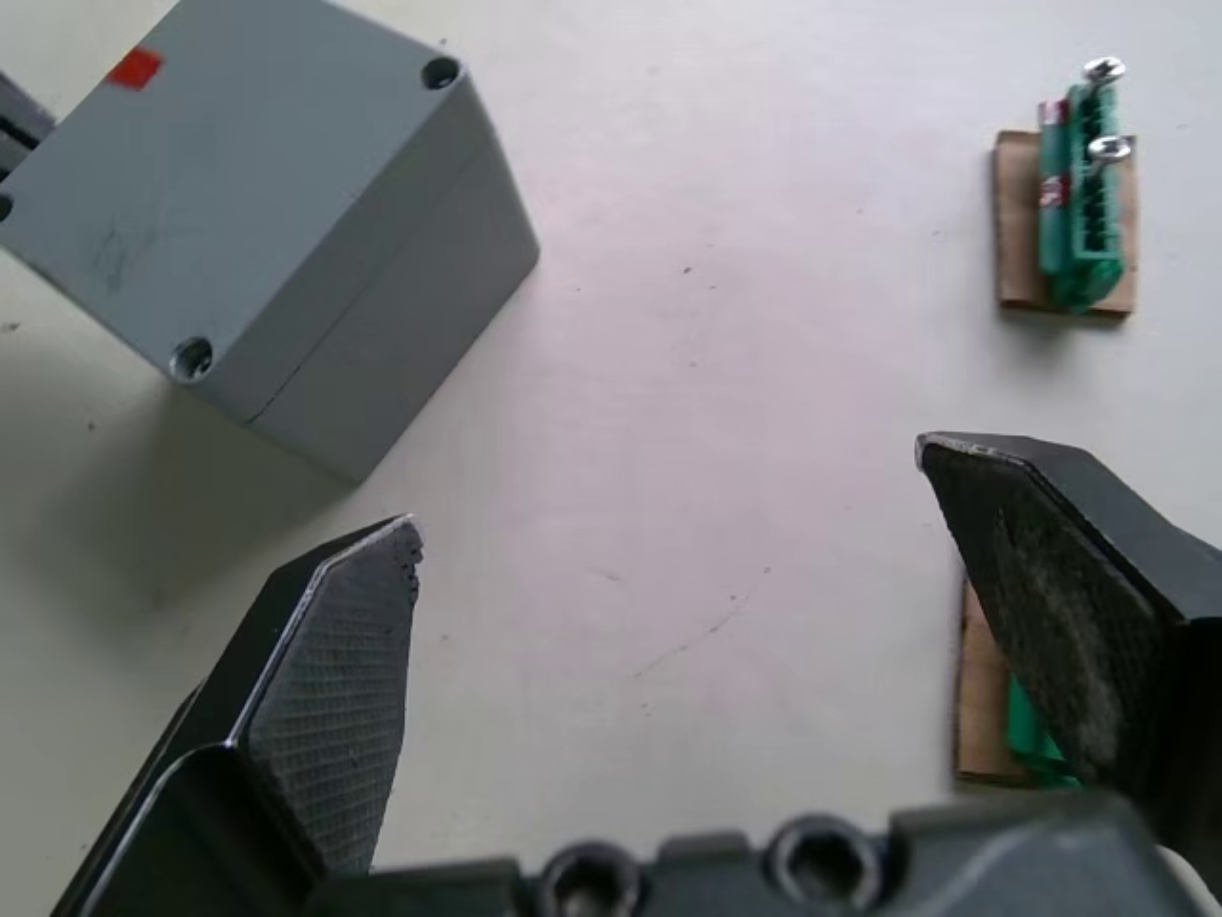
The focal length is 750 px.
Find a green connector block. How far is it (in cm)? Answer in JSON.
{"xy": [1079, 201], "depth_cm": 15.7}
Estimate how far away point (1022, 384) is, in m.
0.166
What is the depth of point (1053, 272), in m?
0.162
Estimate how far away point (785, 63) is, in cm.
20.2
